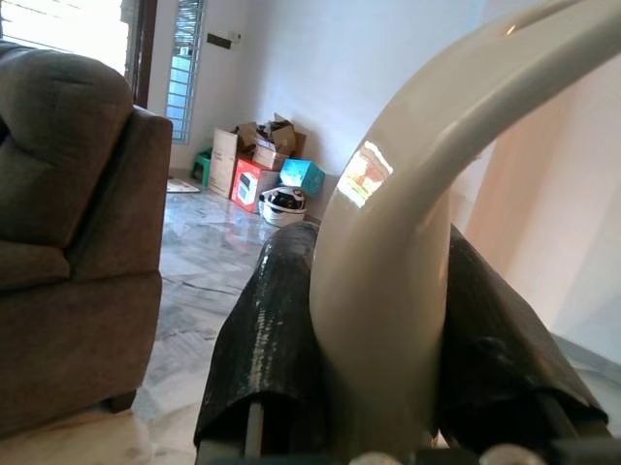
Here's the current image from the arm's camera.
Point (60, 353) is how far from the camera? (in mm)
approx. 843 mm
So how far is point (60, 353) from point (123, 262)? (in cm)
approx. 23 cm
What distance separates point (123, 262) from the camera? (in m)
approx. 0.88 m
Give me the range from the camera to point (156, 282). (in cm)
approx. 95 cm
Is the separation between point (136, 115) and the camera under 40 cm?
nope
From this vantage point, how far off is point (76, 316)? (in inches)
approx. 33 in
